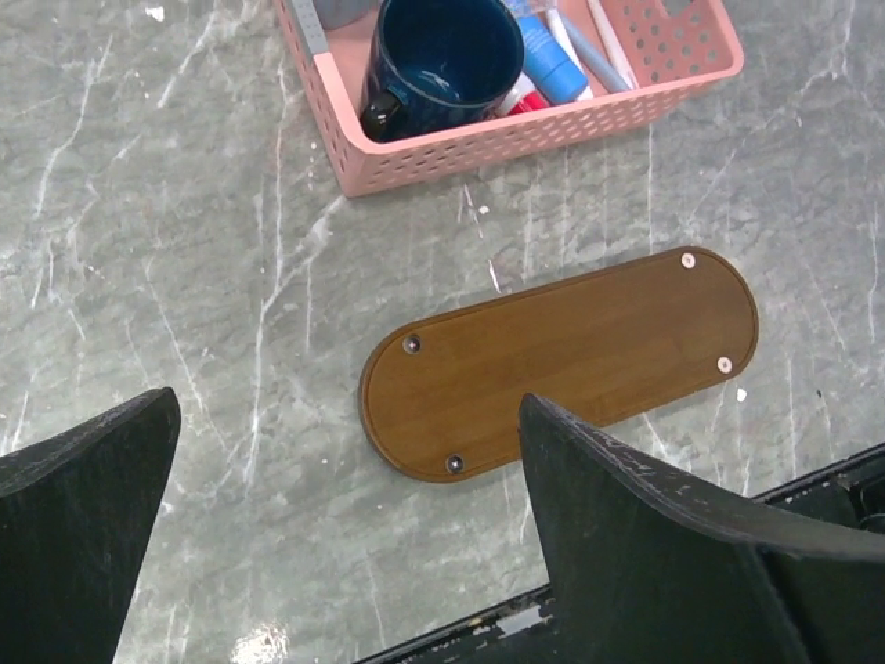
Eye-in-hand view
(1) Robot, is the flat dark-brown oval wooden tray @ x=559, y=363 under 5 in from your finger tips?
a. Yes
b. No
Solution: b. No
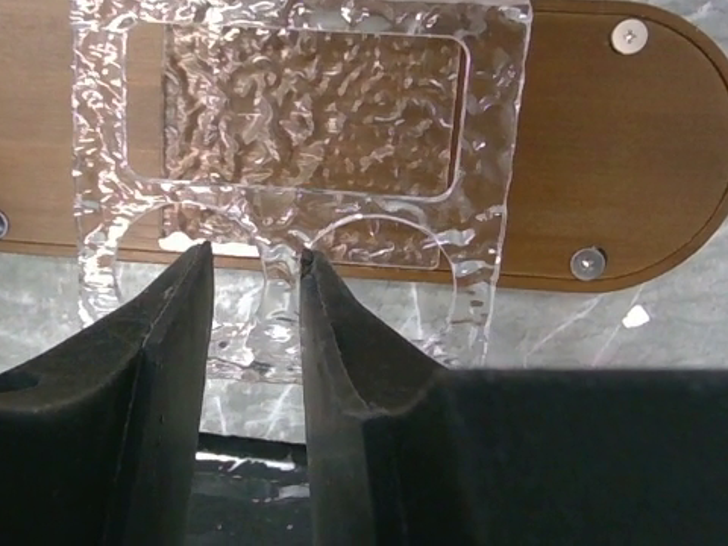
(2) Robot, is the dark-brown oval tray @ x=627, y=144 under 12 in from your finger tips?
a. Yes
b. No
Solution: a. Yes
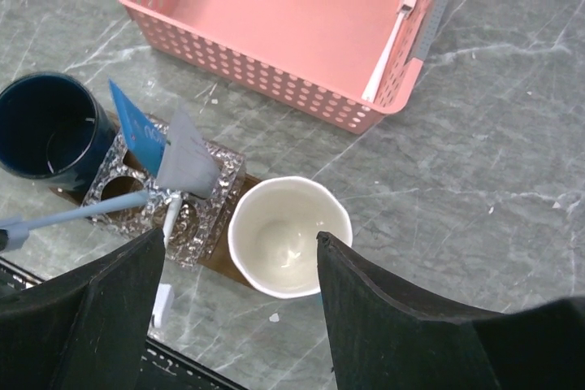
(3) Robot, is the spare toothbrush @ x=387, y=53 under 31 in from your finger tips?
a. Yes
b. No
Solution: a. Yes
